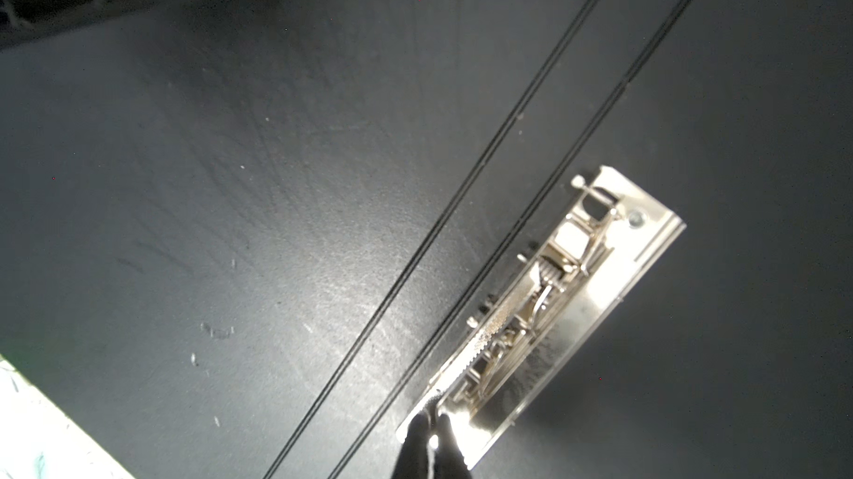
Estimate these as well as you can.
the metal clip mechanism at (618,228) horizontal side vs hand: Right.
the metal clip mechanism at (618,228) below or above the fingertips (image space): Above.
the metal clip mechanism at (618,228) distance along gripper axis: 2.3cm.
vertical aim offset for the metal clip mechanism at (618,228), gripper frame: 5.3cm up.
